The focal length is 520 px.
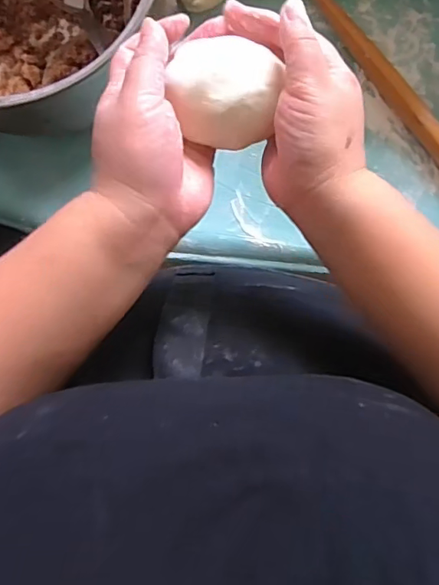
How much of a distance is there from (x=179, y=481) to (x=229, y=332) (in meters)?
0.137

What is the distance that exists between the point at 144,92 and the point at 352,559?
219 millimetres

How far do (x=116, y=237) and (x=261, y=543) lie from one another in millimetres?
153

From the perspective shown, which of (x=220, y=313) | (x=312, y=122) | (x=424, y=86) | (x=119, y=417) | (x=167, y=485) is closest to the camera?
(x=167, y=485)

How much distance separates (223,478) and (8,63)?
46.3 centimetres

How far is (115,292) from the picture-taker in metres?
0.290

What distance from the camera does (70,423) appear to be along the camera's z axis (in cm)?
23.5

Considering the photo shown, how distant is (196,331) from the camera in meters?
0.336

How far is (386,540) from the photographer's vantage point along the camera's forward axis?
0.185 metres

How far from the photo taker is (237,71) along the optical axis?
277 millimetres

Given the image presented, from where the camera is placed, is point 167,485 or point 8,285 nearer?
point 167,485

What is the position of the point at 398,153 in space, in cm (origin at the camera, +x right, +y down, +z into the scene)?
(18.6, -14.5, 50.2)

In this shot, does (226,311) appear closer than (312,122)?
No

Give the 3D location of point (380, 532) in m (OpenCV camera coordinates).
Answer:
(0.056, 0.080, 0.187)

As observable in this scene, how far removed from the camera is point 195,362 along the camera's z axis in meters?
0.319

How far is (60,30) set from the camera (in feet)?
1.623

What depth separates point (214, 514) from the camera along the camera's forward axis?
0.659 ft

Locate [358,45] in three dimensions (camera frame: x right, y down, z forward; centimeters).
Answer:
(13.8, -24.5, 46.7)

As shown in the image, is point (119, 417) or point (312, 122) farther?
point (312, 122)

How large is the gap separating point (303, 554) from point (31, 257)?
18.7 cm

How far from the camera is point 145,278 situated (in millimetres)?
296

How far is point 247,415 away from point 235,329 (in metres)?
0.116

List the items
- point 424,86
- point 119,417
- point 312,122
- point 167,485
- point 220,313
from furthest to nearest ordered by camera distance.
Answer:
point 424,86, point 220,313, point 312,122, point 119,417, point 167,485
